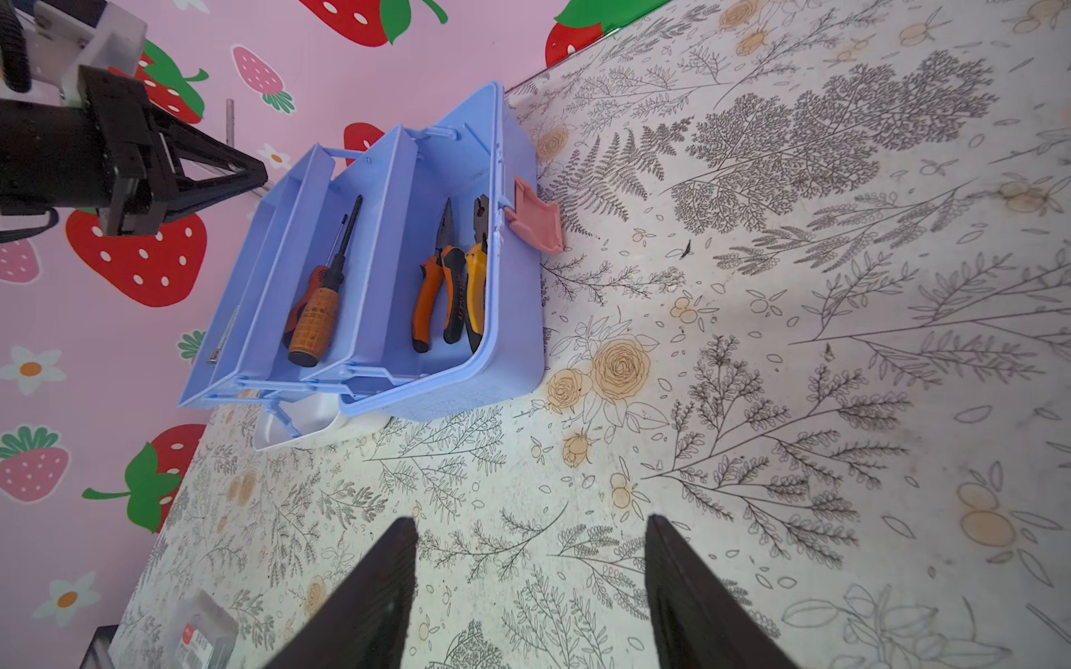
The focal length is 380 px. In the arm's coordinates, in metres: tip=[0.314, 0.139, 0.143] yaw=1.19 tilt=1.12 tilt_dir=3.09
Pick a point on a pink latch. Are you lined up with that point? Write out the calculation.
Pink latch: at (537, 217)
Spot straight below the gripper: (671, 554)
Gap right in the picture ≈ -0.052 m
Gap up in the picture ≈ 0.222 m
Picture right, in the arm's axes = (cos(yaw), sin(yaw)) = (cos(1.19), sin(1.19)) = (0.372, 0.928)
Picture up, in the arm's axes = (-sin(yaw), cos(yaw)) = (-0.928, 0.372)
Move = gap right × picture right + gap up × picture up = -0.052 × (0.372, 0.928) + 0.222 × (-0.928, 0.372) = (-0.225, 0.034) m
New position = tip + move = (0.314, 0.139) + (-0.225, 0.034) = (0.089, 0.173) m
Length of the move = √((-0.225)² + 0.034²) = 0.228 m
Lined up (within 0.02 m)? 0.228 ≥ 0.02, so no
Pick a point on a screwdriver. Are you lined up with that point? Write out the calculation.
Screwdriver: at (314, 330)
Spot straight below the gripper: (671, 554)
Gap right in the picture ≈ -0.229 m
Gap up in the picture ≈ 0.151 m
Picture right, in the arm's axes = (cos(yaw), sin(yaw)) = (cos(1.19), sin(1.19)) = (0.372, 0.928)
Picture up, in the arm's axes = (-sin(yaw), cos(yaw)) = (-0.928, 0.372)
Move = gap right × picture right + gap up × picture up = -0.229 × (0.372, 0.928) + 0.151 × (-0.928, 0.372) = (-0.225, -0.156) m
New position = tip + move = (0.314, 0.139) + (-0.225, -0.156) = (0.089, -0.017) m
Length of the move = √((-0.225)² + (-0.156)²) = 0.274 m
Lined up (within 0.02 m)? 0.274 ≥ 0.02, so no
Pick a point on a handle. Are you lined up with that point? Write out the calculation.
Handle: at (433, 272)
Spot straight below the gripper: (671, 554)
Gap right in the picture ≈ -0.181 m
Gap up in the picture ≈ 0.232 m
Picture right, in the arm's axes = (cos(yaw), sin(yaw)) = (cos(1.19), sin(1.19)) = (0.372, 0.928)
Picture up, in the arm's axes = (-sin(yaw), cos(yaw)) = (-0.928, 0.372)
Move = gap right × picture right + gap up × picture up = -0.181 × (0.372, 0.928) + 0.232 × (-0.928, 0.372) = (-0.283, -0.082) m
New position = tip + move = (0.314, 0.139) + (-0.283, -0.082) = (0.031, 0.057) m
Length of the move = √((-0.283)² + (-0.082)²) = 0.295 m
Lined up (within 0.02 m)? 0.295 ≥ 0.02, so no
